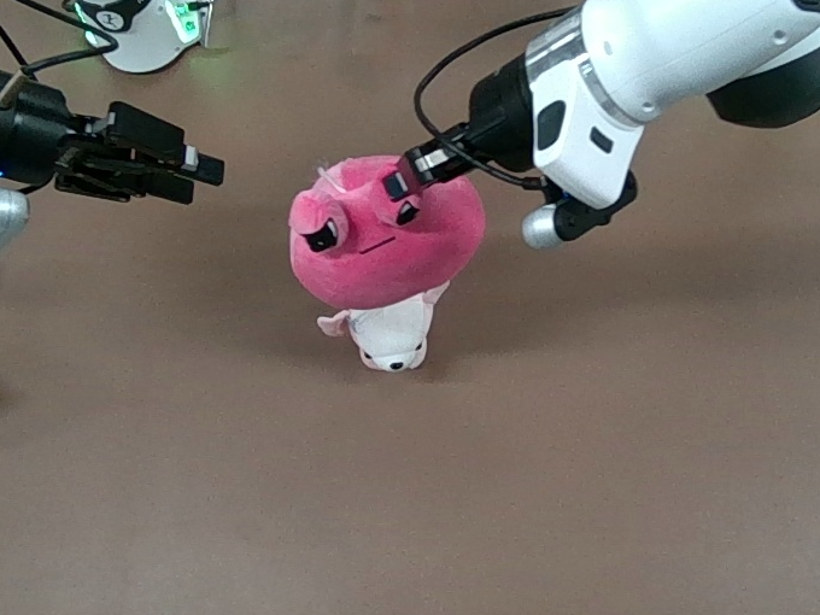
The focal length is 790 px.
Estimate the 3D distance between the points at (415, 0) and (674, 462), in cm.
85.0
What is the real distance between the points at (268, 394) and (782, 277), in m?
0.751
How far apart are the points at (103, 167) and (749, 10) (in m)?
0.455
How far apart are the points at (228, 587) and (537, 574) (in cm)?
39.4
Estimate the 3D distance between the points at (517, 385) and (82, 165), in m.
0.658
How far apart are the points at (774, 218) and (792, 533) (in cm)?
45.5
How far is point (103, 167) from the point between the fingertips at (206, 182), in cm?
9.6
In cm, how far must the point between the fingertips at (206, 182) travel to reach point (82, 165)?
10.5
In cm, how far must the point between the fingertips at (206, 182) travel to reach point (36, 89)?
14.9
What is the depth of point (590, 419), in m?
1.080
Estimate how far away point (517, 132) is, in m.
0.536
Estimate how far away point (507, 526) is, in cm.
103.1
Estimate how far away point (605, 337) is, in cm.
112.2
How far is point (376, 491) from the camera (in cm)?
105.2
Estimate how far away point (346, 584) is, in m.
1.013
